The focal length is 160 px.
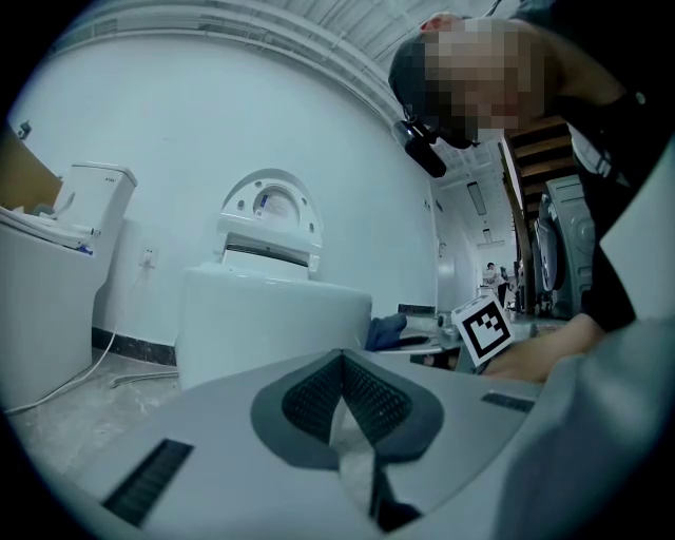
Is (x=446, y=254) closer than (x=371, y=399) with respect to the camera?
No

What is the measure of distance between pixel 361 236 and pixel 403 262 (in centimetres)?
56.8

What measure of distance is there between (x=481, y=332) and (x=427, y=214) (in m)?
2.264

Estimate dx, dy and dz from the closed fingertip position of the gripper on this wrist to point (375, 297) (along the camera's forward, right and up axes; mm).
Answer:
(1037, 274, -139)

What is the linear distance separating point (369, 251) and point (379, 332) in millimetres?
981

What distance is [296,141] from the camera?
860 mm

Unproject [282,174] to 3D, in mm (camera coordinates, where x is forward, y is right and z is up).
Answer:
(729, -288, 506)

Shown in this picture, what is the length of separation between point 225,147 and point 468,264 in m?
4.848

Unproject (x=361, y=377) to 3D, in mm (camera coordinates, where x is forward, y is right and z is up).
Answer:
(86, 14, -64)

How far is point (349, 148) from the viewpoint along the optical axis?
1146 millimetres

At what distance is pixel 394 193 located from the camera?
1471mm

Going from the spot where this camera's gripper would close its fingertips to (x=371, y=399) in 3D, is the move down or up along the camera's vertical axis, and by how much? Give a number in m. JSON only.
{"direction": "down", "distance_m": 0.019}

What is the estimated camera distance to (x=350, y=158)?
1.135m

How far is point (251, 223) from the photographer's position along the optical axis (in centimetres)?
50.1

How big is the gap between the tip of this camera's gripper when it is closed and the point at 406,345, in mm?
142

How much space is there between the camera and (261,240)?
520mm

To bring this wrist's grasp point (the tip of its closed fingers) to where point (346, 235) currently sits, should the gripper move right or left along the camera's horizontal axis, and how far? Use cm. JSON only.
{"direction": "right", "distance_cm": 5.0}

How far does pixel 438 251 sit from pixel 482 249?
4.475 metres

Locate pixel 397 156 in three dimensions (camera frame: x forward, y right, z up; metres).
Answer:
(1.651, 0.732, 1.424)

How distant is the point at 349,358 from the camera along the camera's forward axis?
97 mm

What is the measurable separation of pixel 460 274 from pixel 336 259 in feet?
10.031

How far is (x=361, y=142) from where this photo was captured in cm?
125.3

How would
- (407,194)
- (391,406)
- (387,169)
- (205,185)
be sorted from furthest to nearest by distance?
(407,194) > (387,169) > (205,185) > (391,406)

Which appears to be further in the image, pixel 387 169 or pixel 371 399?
pixel 387 169

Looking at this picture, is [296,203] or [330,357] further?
[296,203]

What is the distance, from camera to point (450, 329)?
18.3 centimetres

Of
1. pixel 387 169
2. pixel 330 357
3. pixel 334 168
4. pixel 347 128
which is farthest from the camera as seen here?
pixel 387 169
